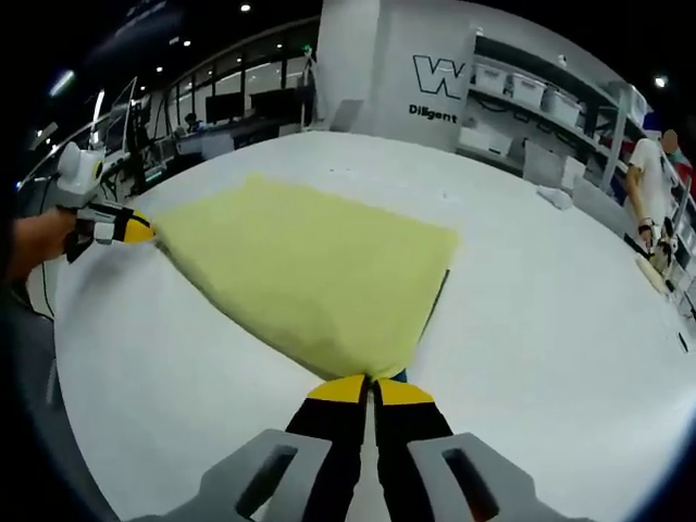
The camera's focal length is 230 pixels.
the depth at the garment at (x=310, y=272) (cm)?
18.7 centimetres

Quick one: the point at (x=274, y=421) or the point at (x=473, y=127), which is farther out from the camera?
The point at (x=473, y=127)

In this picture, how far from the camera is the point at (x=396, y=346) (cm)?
14.0 centimetres

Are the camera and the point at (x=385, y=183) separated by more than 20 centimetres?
Yep

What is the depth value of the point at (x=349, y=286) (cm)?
17.8 centimetres

